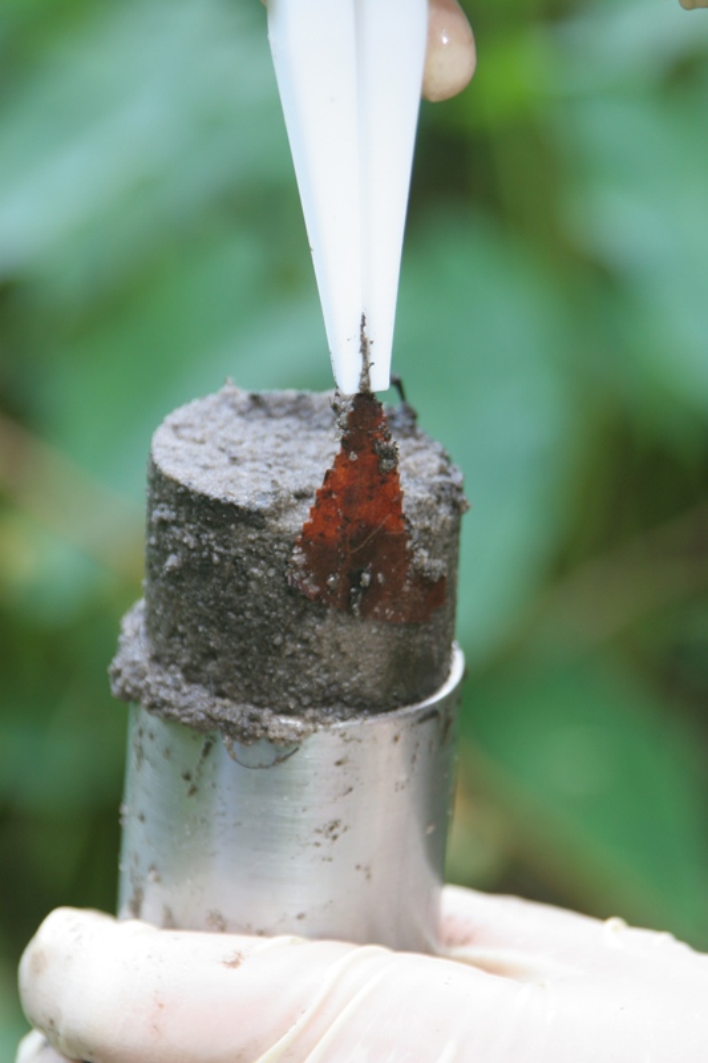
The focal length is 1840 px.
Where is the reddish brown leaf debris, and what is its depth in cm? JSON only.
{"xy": [363, 530], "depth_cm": 28.3}
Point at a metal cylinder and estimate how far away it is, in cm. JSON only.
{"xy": [292, 825], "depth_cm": 29.1}
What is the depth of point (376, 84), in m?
0.26
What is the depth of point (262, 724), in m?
0.29
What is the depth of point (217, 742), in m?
0.29
